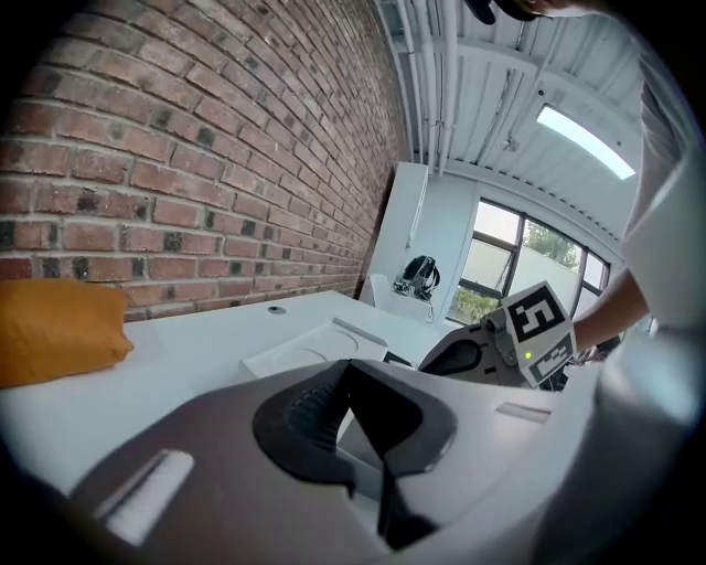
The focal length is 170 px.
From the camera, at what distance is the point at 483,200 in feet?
7.166

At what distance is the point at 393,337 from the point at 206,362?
53.8 cm

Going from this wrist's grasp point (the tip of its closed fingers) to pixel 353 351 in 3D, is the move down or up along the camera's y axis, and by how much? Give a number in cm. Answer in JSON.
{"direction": "down", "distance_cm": 7.3}

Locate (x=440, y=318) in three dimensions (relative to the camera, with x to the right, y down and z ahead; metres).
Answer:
(1.419, 0.596, 2.355)

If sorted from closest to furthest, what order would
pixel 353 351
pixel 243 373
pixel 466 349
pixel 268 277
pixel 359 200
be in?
pixel 243 373 < pixel 466 349 < pixel 353 351 < pixel 268 277 < pixel 359 200

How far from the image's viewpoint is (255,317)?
0.426m

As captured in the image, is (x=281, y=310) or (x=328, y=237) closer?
(x=281, y=310)

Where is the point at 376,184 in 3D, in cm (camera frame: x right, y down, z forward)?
(21.0, -72.3, 115.3)

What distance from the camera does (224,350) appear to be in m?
0.265

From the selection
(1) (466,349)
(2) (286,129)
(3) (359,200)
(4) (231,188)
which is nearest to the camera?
(1) (466,349)

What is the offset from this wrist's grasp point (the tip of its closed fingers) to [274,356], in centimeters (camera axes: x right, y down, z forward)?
(-10.9, 5.1, 9.2)

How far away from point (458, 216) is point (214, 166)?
2.831m

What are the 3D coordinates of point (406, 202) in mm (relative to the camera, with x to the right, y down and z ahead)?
(484, -655, 1289)

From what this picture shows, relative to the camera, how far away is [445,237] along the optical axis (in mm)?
2267

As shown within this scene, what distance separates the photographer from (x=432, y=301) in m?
2.382

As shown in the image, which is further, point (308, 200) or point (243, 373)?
point (308, 200)

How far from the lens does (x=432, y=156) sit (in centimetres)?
171.3

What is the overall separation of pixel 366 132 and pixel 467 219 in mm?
2186

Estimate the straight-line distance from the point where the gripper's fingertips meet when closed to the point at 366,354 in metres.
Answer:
0.191

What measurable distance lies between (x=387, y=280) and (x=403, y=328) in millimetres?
675

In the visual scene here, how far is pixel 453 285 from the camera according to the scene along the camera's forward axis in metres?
2.270

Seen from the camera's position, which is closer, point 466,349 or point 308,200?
point 466,349

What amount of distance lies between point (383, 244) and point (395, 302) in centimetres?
50.6

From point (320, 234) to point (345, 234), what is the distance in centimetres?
26.9

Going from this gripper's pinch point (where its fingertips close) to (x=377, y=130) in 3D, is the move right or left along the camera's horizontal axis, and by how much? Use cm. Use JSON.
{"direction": "right", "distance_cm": 18.1}

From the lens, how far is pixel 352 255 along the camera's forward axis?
1.181m

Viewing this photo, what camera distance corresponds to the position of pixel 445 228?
7.399 ft
